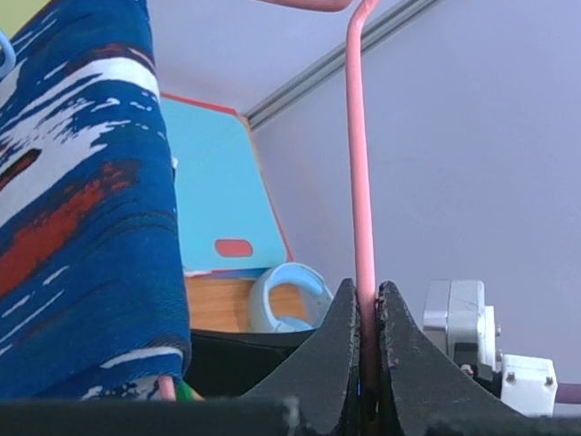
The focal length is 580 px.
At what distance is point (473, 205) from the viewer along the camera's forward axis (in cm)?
91.5

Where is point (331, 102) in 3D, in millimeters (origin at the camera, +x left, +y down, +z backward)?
(-82, -222, -1112)

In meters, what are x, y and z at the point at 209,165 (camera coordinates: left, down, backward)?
(0.131, -0.087, -0.998)

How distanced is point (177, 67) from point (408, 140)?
410 mm

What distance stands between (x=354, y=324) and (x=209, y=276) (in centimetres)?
81.2

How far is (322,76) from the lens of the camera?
1.111m

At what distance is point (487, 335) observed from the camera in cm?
21.2

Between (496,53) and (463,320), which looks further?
(496,53)

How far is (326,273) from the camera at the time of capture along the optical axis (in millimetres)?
1094

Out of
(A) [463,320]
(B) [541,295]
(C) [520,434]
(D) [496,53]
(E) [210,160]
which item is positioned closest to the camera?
(C) [520,434]

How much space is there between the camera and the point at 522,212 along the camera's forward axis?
86.3 cm

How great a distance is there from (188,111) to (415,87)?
39.7cm

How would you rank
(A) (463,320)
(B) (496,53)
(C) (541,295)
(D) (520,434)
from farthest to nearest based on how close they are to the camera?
(B) (496,53) > (C) (541,295) > (A) (463,320) > (D) (520,434)

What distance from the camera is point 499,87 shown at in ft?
2.951

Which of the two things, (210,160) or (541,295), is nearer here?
(541,295)

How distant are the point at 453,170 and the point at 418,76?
0.184 metres

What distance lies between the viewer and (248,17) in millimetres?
933

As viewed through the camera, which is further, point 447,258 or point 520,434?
point 447,258

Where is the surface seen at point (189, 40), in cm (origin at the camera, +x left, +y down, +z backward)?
(15.6, -28.1, -94.4)

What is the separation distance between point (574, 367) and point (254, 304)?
49.3 cm

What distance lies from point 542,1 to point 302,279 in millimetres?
602

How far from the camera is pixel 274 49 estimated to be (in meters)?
1.026

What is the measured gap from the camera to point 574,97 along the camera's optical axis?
2.699 feet
